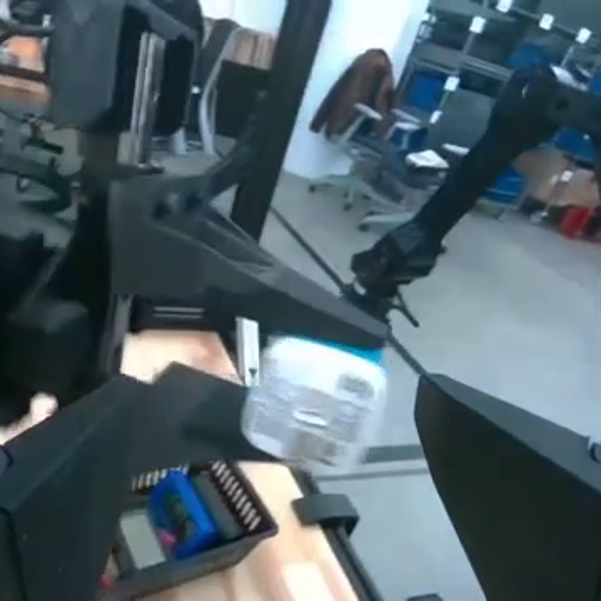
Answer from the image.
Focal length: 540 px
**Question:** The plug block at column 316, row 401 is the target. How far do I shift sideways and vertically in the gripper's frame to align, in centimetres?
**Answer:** Move 1.2 centimetres to the right and 2.0 centimetres down.

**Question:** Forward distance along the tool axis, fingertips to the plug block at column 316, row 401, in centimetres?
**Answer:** The plug block at column 316, row 401 is 3.4 centimetres ahead.

